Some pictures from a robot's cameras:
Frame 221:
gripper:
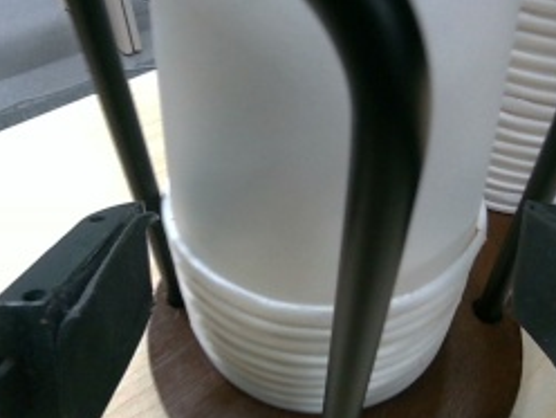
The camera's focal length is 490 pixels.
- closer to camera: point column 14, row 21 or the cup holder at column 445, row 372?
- the cup holder at column 445, row 372
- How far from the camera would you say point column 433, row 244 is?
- about 87 mm
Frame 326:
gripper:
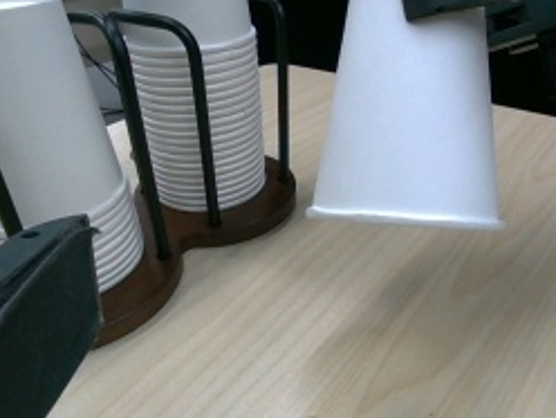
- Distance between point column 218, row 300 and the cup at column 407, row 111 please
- about 140 mm
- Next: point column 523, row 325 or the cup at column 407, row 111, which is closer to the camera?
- the cup at column 407, row 111
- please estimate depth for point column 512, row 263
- about 269 mm
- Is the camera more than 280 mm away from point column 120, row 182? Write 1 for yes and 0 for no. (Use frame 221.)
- 0
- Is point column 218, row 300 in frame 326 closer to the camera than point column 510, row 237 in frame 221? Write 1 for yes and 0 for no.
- 0
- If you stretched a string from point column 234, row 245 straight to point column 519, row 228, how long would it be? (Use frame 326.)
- about 175 mm
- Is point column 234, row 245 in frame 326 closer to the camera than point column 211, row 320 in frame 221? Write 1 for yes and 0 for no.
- 0
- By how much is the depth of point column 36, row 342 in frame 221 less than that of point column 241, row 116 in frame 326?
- 212 mm
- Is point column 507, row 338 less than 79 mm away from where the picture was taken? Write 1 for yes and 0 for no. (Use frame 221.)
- 0
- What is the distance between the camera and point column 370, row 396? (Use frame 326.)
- about 202 mm
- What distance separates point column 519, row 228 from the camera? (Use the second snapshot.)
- about 296 mm
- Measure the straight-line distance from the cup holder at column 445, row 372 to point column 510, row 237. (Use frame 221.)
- about 46 mm
